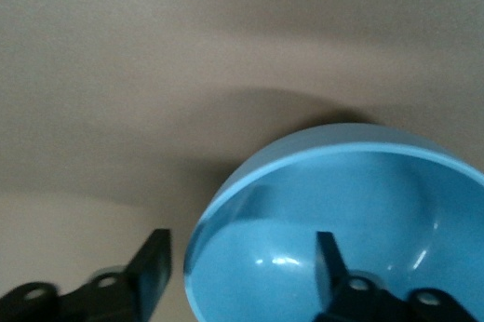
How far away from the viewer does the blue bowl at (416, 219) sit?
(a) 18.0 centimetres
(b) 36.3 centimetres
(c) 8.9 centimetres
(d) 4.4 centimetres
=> (a) 18.0 centimetres
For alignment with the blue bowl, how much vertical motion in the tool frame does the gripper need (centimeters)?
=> 1.3 centimetres up
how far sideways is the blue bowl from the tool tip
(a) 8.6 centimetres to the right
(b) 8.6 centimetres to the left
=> (a) 8.6 centimetres to the right
